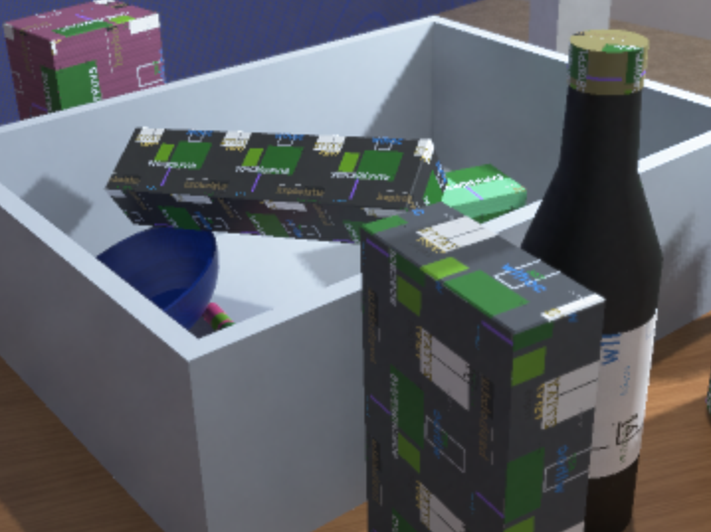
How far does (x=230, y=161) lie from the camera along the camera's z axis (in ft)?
2.062

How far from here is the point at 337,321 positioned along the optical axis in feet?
1.563

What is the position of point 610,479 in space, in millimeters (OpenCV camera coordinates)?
(114, 96, 489)

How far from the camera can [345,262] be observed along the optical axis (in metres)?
0.746

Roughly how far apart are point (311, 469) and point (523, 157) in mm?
382

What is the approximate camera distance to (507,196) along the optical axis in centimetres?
71.9

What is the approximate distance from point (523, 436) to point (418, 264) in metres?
0.073

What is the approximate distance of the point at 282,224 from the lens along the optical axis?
621mm

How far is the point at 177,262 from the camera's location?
68.6cm

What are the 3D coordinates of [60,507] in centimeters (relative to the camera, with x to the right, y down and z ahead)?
(-14.5, 11.9, 53.8)

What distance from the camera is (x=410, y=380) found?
431 millimetres

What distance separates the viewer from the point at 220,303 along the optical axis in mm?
701

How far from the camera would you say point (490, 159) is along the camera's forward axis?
839mm

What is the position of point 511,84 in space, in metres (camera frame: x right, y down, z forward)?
(0.114, -0.133, 0.794)
